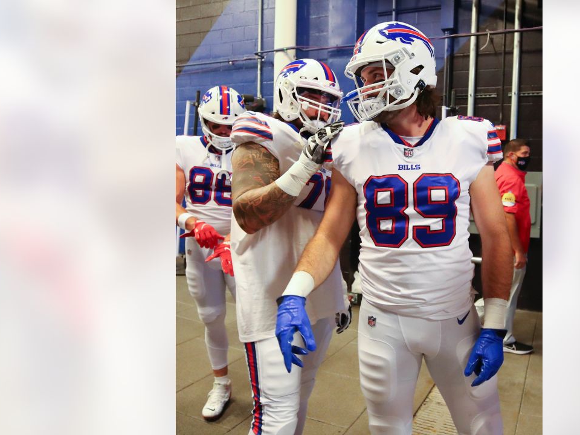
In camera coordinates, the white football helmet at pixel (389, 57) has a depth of 1.58 m.
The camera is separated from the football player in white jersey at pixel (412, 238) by 1.60 m.
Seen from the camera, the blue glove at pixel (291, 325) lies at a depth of 1.54 m.
